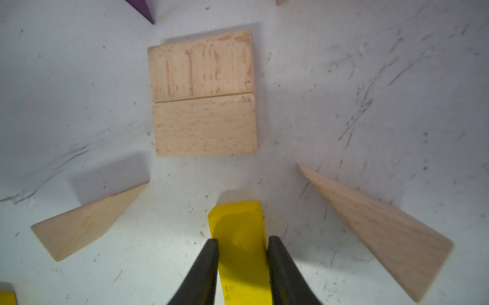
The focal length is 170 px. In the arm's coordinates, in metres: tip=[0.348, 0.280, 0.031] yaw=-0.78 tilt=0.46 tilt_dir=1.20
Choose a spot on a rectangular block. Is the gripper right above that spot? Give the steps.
Rectangular block: pixel (211, 125)
Where the gripper would land: (242, 247)
Gap right in the image ≈ -0.019 m
Gap up in the image ≈ 0.063 m
Image right, in the arm's axes = (cos(yaw), sin(yaw)) = (cos(-0.78), sin(-0.78)) = (0.711, -0.703)
Image up, in the arm's axes = (-sin(yaw), cos(yaw)) = (0.703, 0.711)
Move = gap right · image right + gap up · image up = -0.019 · (0.711, -0.703) + 0.063 · (0.703, 0.711) = (0.031, 0.058) m
Target = tip + move = (0.348, 0.280) + (0.031, 0.058) = (0.379, 0.338) m
Length of the move = √(0.031² + 0.058²) = 0.066 m
Lined up (within 0.02 m)? 0.066 ≥ 0.02, so no
